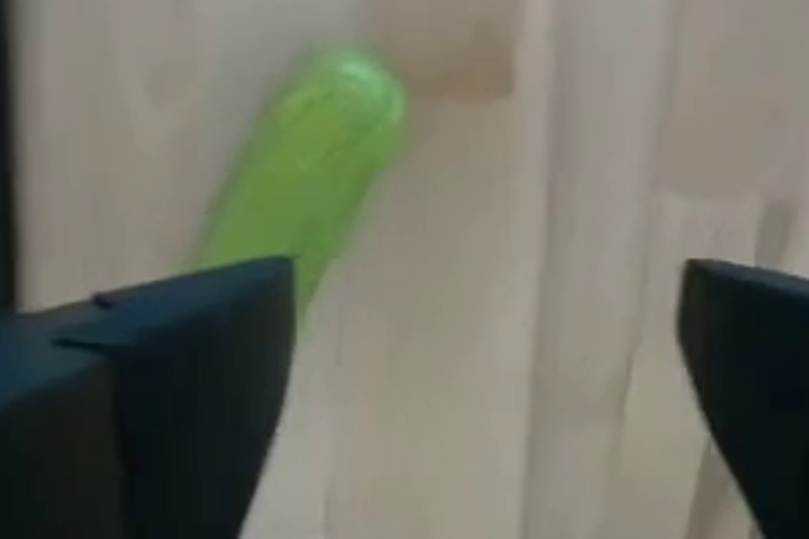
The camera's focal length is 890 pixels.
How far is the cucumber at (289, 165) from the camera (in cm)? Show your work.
Real size ≈ 3.6 cm
Edges: (246, 140), (361, 207)
Size in the image = √((361 - 246)² + (207 - 140)²) = 133 px
Distance from the camera = focal length · real size / size in the image = 890 · 3.6 / 133 = 24.1 cm
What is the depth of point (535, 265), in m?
0.273
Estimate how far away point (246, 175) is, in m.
0.237
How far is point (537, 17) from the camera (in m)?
0.258
